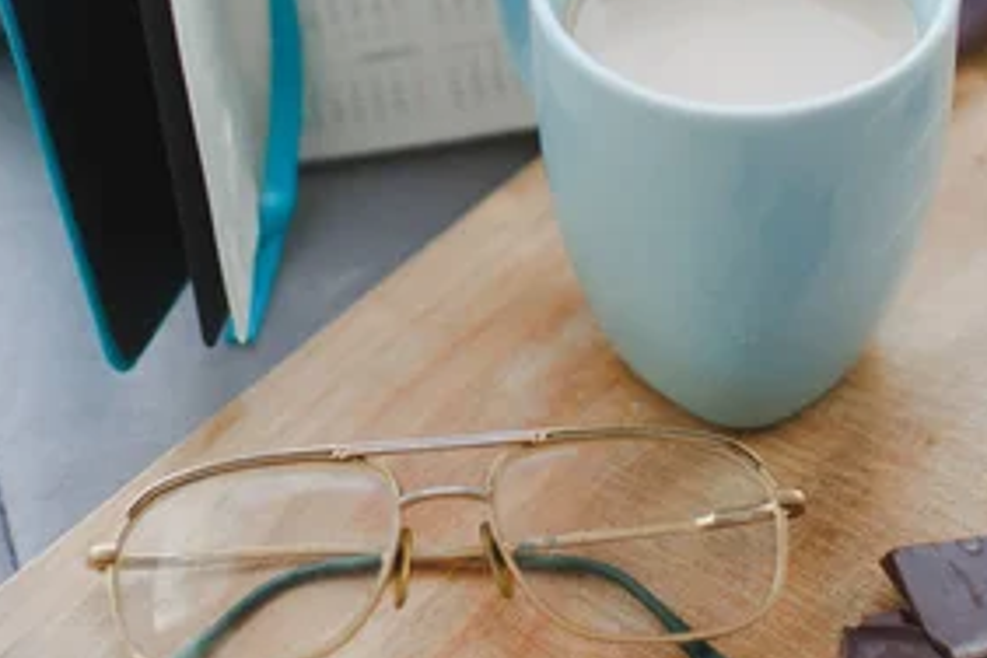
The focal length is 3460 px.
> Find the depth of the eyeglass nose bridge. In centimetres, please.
68.4 cm.
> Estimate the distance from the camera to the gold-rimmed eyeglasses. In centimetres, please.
68.6 cm.
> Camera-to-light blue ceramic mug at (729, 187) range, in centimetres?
65.0 cm.
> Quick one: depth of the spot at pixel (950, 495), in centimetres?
69.6 cm.
